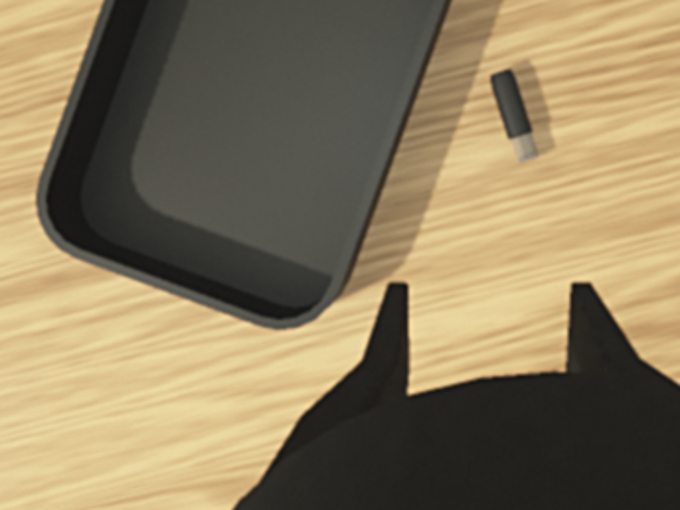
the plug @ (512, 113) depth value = 0.338 metres.
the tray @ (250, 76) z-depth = 0.376 metres.
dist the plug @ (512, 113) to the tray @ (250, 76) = 0.157 metres.
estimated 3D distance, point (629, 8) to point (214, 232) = 0.279 metres.
